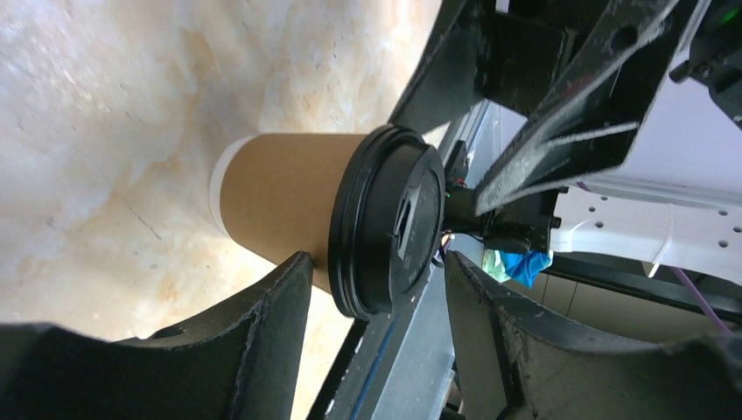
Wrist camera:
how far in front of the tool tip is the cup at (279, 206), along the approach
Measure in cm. 2.2
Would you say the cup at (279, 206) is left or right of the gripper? left
